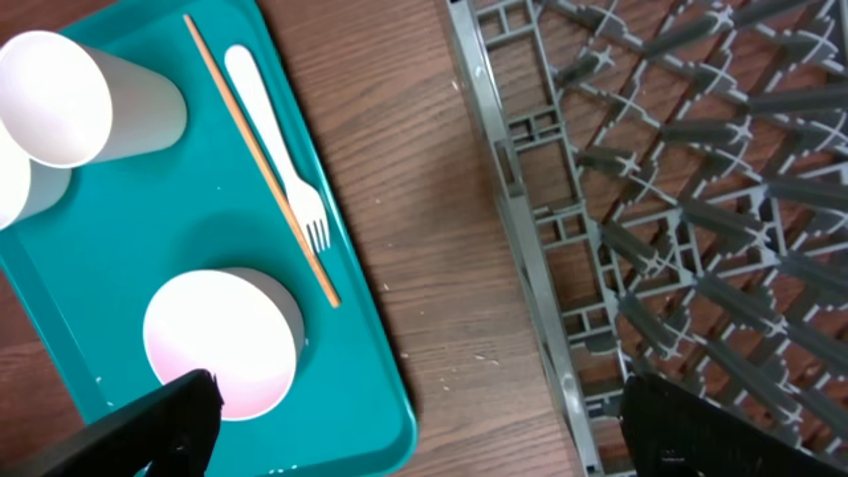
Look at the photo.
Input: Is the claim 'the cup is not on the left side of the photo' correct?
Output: no
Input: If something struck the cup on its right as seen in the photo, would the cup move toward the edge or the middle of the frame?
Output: the edge
